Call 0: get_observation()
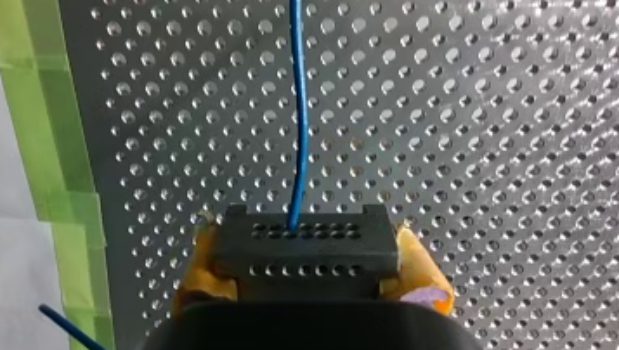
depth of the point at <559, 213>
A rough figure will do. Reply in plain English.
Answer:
It's 0.38 m away.
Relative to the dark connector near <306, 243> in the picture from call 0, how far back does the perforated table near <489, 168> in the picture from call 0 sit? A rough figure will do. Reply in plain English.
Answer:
That's about 0.24 m.
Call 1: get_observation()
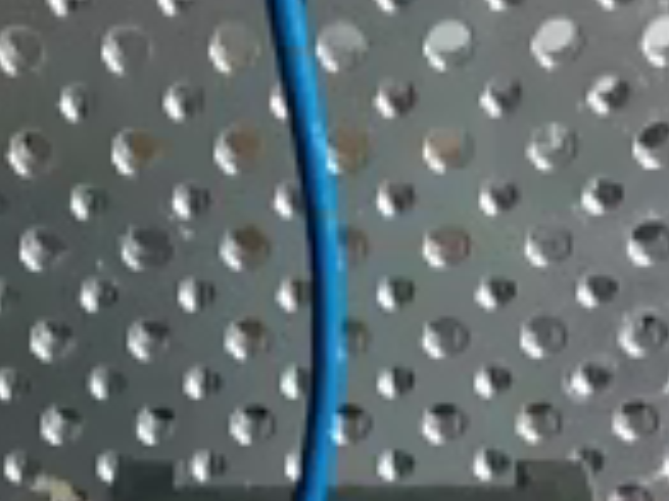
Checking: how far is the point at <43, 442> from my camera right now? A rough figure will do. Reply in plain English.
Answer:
Depth: 0.32 m.
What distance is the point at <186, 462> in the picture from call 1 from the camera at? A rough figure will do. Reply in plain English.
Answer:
Approximately 0.32 m.
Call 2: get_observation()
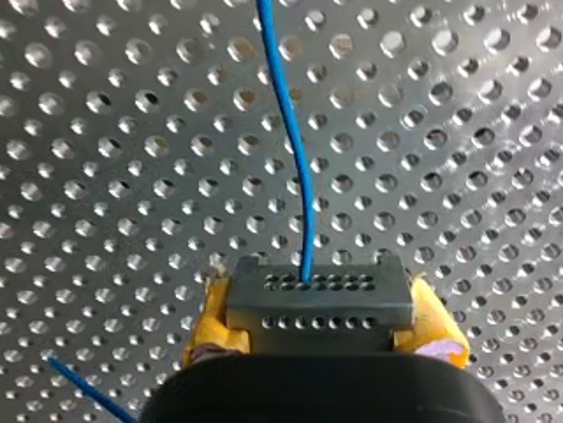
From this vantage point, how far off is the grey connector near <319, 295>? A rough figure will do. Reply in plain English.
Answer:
About 0.12 m.
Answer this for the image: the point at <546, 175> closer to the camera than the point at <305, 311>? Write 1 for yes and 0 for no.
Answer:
0
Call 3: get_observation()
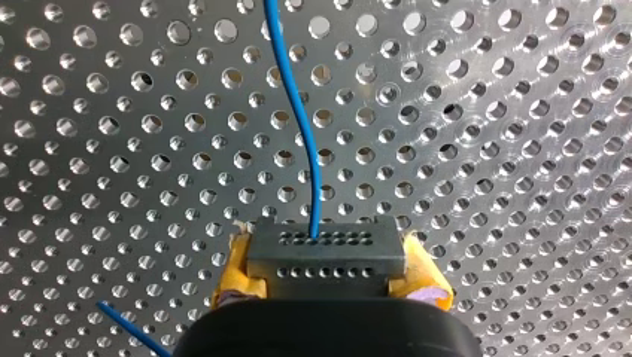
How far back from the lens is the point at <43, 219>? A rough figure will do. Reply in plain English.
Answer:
Looks like 0.24 m.
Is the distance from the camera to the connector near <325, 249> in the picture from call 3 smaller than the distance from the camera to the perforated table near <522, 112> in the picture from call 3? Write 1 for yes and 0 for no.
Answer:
1
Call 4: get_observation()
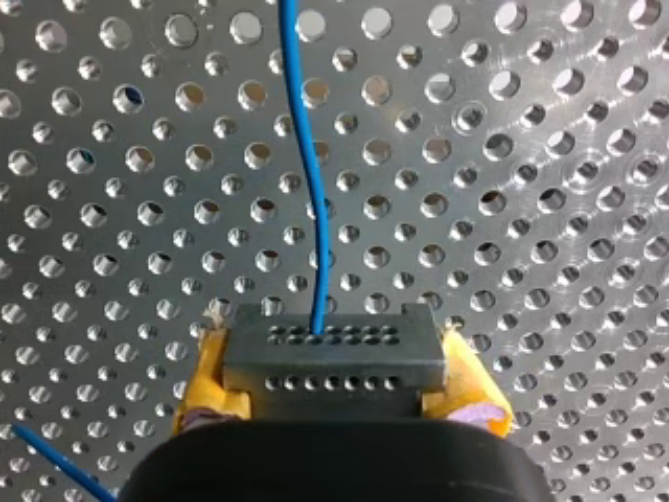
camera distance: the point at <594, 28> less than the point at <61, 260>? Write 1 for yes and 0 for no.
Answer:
1
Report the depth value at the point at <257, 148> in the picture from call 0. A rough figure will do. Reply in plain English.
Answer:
About 0.37 m from the camera.
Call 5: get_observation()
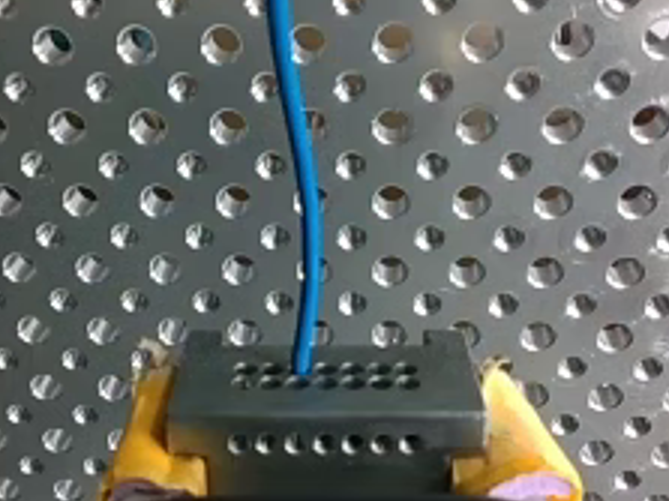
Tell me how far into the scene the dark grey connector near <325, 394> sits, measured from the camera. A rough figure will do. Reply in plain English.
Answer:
That's 0.12 m.
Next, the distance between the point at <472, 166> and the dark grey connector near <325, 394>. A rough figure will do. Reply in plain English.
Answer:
Around 0.12 m, point to point.
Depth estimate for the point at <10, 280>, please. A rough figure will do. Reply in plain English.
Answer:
It's roughly 0.25 m from the lens.
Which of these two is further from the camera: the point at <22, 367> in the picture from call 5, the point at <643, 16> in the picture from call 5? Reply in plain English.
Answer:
The point at <22, 367> in the picture from call 5 sits farther back.
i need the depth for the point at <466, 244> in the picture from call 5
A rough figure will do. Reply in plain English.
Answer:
I'd say 0.23 m.
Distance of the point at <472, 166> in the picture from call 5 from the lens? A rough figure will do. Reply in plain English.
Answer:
The depth is 0.22 m.
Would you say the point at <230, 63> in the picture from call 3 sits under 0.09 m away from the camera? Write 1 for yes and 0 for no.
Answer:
0
